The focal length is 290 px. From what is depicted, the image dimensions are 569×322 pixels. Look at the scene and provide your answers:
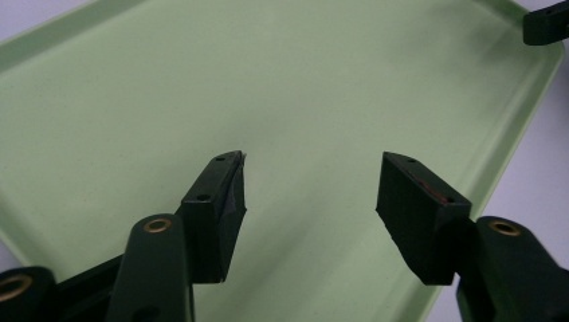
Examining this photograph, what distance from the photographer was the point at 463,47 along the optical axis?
24.7cm

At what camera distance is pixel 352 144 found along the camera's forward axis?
0.187 m

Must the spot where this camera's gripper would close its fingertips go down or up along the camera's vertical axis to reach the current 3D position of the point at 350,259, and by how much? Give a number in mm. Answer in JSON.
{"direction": "down", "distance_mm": 45}

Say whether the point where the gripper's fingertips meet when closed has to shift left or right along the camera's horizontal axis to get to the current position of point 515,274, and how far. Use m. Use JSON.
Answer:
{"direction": "right", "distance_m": 0.034}

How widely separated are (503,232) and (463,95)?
19.0 centimetres

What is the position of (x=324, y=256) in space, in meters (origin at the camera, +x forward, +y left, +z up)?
(0.155, -0.021, -0.051)

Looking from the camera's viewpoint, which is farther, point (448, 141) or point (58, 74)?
point (448, 141)

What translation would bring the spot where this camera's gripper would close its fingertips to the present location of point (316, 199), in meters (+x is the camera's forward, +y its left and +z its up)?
(0.054, -0.008, -0.014)

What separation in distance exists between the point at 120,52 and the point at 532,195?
28.8cm

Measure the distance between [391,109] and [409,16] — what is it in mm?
107

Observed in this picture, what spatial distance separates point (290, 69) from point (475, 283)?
0.172 meters

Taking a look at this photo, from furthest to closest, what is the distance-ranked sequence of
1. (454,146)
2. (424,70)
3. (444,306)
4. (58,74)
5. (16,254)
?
(424,70), (454,146), (58,74), (444,306), (16,254)

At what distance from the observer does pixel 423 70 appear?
22.6 centimetres

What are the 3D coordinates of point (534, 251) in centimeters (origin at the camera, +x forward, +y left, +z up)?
(6.0, -5.2, -1.9)

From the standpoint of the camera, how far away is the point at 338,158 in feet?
0.593

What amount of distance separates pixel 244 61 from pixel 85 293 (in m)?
0.170

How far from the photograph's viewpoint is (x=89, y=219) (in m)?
0.145

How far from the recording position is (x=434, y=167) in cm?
19.0

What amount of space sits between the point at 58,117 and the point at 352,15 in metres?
0.221

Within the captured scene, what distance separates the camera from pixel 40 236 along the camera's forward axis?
13.8 centimetres

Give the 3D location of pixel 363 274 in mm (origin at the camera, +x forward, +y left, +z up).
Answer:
(154, -41, -60)

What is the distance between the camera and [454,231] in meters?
0.072

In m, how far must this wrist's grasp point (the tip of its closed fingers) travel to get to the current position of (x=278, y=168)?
0.060

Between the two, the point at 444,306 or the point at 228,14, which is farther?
the point at 228,14

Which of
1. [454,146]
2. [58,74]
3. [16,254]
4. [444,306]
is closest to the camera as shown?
[16,254]

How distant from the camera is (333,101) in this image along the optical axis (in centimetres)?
19.9

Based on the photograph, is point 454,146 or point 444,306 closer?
point 444,306
